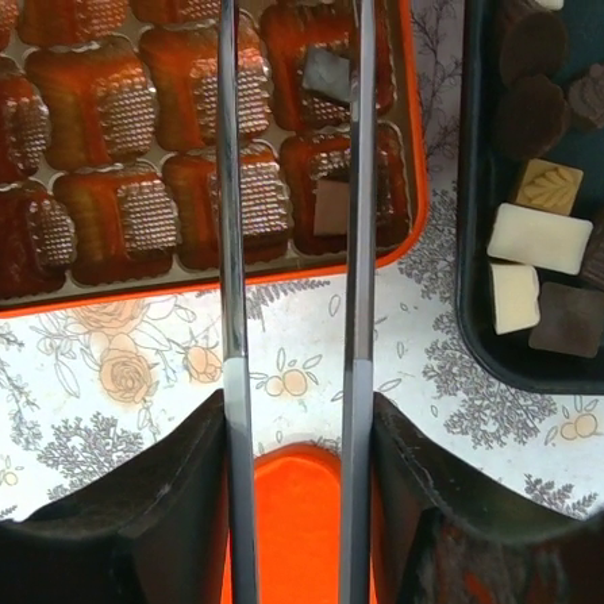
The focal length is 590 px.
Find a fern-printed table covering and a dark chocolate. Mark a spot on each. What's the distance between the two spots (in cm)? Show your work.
Fern-printed table covering: pixel (56, 391), depth ~ 28.9 cm
Dark chocolate: pixel (573, 307), depth ~ 23.0 cm
Gap in the image plane ~ 23.3 cm
Depth gap = 28.9 - 23.0 = 5.9 cm
Straight-line distance = sqrt(gap in the image plane**2 + depth gap**2) = sqrt(23.3**2 + 5.9**2) = 24.0 cm
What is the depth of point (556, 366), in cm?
23.9
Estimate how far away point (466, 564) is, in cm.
5.4
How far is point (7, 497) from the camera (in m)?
0.307
